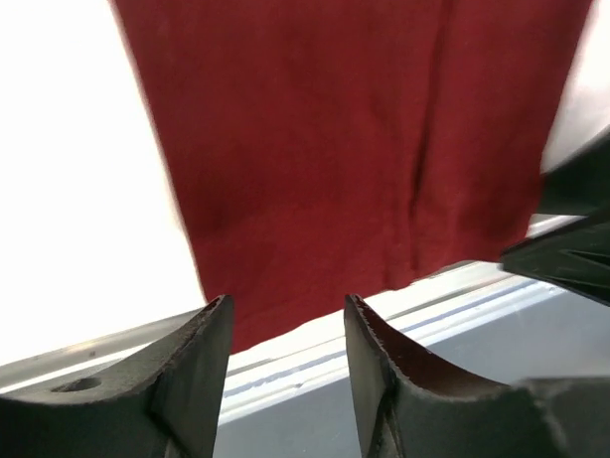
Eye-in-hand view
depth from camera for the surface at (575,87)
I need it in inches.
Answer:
9.4 in.
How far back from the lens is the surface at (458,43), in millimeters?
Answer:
Roughly 189 mm from the viewpoint.
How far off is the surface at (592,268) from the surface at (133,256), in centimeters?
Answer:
Straight line: 23.5 cm.
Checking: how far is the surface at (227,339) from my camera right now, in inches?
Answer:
Depth: 5.1 in.
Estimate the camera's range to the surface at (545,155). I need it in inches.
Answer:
I'd estimate 10.0 in.
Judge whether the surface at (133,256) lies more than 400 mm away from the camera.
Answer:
No.
